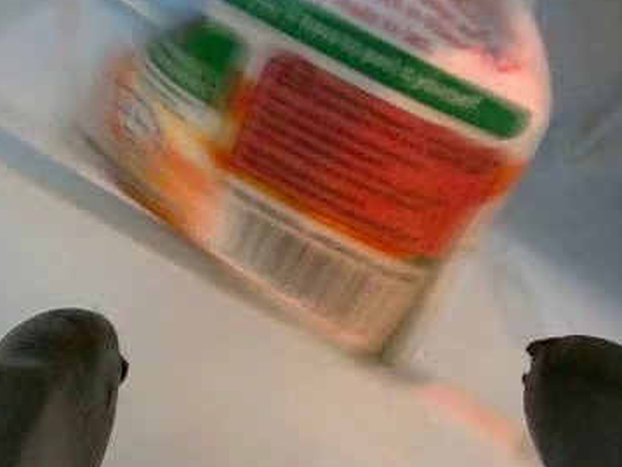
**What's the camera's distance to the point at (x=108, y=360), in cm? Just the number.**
10

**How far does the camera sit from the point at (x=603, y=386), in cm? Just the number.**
8

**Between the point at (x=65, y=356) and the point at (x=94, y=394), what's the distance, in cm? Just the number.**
1

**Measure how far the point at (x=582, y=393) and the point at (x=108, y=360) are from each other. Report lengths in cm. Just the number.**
6

